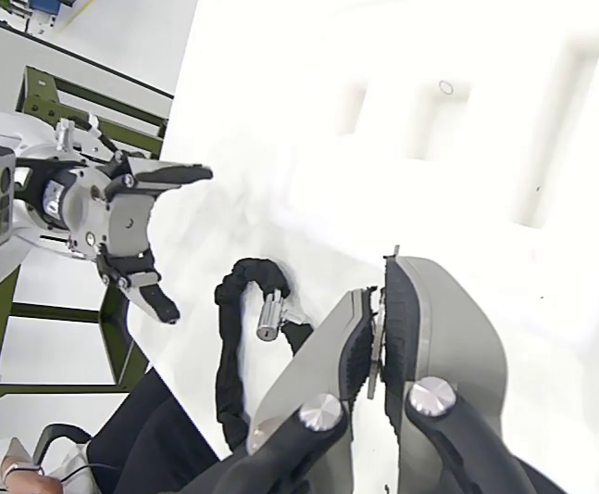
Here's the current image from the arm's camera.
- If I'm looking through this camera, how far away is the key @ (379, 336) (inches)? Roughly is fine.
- It's about 5 in away.
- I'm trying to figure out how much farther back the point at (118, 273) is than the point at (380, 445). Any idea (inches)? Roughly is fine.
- 3 in, approximately.
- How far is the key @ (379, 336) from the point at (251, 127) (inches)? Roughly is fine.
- Estimated: 19 in.
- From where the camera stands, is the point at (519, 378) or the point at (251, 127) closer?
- the point at (519, 378)
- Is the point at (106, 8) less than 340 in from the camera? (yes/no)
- yes
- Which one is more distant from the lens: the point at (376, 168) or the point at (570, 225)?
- The point at (376, 168), by depth.
